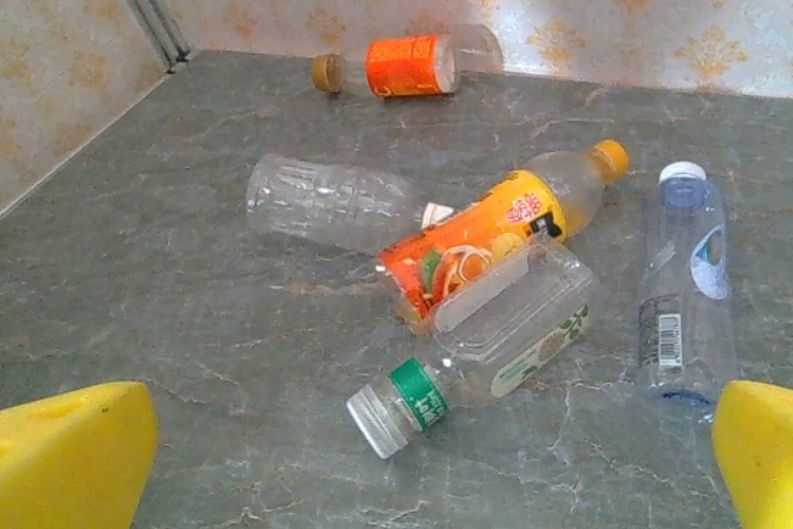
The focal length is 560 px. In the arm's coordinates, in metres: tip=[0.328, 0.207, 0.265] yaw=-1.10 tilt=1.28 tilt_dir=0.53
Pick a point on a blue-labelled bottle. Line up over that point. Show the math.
Blue-labelled bottle: pixel (684, 273)
Going straight down, the gripper lands: below the image
Gap right in the image ≈ 0.114 m
Gap up in the image ≈ 0.169 m
Image right, in the arm's axes = (cos(yaw), sin(yaw)) = (cos(-1.10), sin(-1.10)) = (0.454, -0.891)
Image up, in the arm's axes = (-sin(yaw), cos(yaw)) = (0.891, 0.454)
Move = gap right × image right + gap up × image up = 0.114 × (0.454, -0.891) + 0.169 × (0.891, 0.454) = (0.202, -0.025) m
New position = tip + move = (0.328, 0.207) + (0.202, -0.025) = (0.530, 0.182) m
Length of the move = √(0.202² + (-0.025)²) = 0.204 m
Lined up to begin with (within 0.02 m)? 0.204 ≥ 0.02, so no
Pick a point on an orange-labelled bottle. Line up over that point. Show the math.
Orange-labelled bottle: pixel (492, 233)
Going straight down, the gripper lands: below the image
Gap right in the image ≈ 0.002 m
Gap up in the image ≈ 0.212 m
Image right, in the arm's axes = (cos(yaw), sin(yaw)) = (cos(-1.10), sin(-1.10)) = (0.454, -0.891)
Image up, in the arm's axes = (-sin(yaw), cos(yaw)) = (0.891, 0.454)
Move = gap right × image right + gap up × image up = 0.002 × (0.454, -0.891) + 0.212 × (0.891, 0.454) = (0.190, 0.094) m
New position = tip + move = (0.328, 0.207) + (0.190, 0.094) = (0.518, 0.301) m
Length of the move = √(0.190² + 0.094²) = 0.212 m
Lined up to begin with (within 0.02 m)? 0.212 ≥ 0.02, so no
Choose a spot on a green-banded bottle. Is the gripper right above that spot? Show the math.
Green-banded bottle: pixel (470, 352)
Going straight down, the gripper lands: below the image
Gap right in the image ≈ -0.017 m
Gap up in the image ≈ 0.128 m
Image right, in the arm's axes = (cos(yaw), sin(yaw)) = (cos(-1.10), sin(-1.10)) = (0.454, -0.891)
Image up, in the arm's axes = (-sin(yaw), cos(yaw)) = (0.891, 0.454)
Move = gap right × image right + gap up × image up = -0.017 × (0.454, -0.891) + 0.128 × (0.891, 0.454) = (0.106, 0.073) m
New position = tip + move = (0.328, 0.207) + (0.106, 0.073) = (0.434, 0.280) m
Length of the move = √(0.106² + 0.073²) = 0.129 m
Lined up (within 0.02 m)? 0.129 ≥ 0.02, so no
